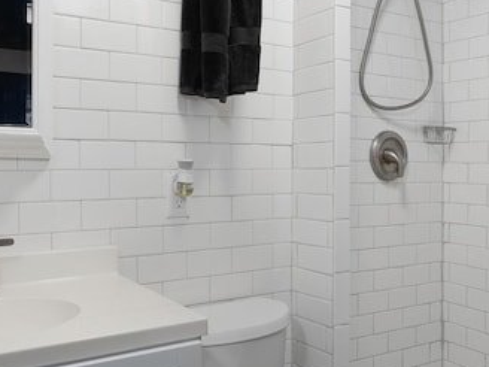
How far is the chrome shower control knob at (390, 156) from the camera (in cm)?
210.0
